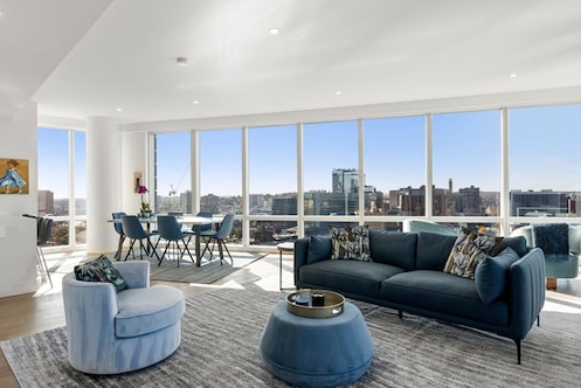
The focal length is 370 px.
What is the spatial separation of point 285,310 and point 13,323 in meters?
2.90

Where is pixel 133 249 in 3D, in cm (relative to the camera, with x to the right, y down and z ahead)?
(-337, 119, 787)

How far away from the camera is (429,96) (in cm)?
630

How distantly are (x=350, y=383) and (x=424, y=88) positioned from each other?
4.80m

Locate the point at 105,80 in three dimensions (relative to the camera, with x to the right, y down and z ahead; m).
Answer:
(-2.60, -1.60, 5.15)

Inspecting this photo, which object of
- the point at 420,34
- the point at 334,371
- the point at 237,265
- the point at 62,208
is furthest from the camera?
the point at 62,208

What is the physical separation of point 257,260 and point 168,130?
3.74 meters

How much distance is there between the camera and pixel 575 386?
2.39m

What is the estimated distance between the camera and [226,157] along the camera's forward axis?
325 inches

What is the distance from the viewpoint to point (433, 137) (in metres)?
6.76

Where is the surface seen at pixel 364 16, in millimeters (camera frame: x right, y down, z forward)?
(679, -1634, 3402)

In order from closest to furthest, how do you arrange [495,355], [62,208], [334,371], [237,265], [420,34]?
[334,371], [495,355], [420,34], [237,265], [62,208]

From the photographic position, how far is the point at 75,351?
100 inches

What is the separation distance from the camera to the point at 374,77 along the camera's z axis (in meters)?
5.25

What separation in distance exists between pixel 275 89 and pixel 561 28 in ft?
11.9

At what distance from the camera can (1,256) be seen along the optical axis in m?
4.50

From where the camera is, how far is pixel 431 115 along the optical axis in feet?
22.1

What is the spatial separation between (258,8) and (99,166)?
5.99 metres

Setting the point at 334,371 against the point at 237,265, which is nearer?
the point at 334,371

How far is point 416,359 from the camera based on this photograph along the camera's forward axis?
2747 mm

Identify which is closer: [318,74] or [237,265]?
[318,74]

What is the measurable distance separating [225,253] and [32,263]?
3582 millimetres

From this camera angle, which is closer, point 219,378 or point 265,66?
point 219,378
